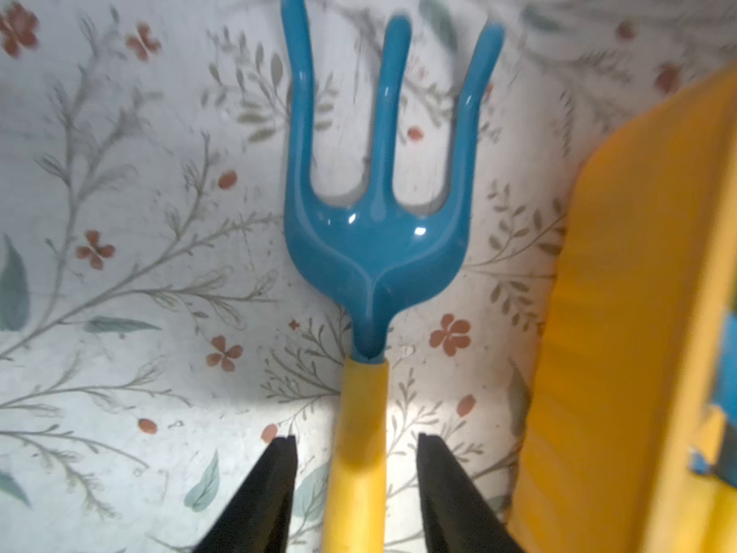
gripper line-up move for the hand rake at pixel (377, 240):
1 cm to the right, 5 cm up.
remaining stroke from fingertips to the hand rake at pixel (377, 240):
5 cm.
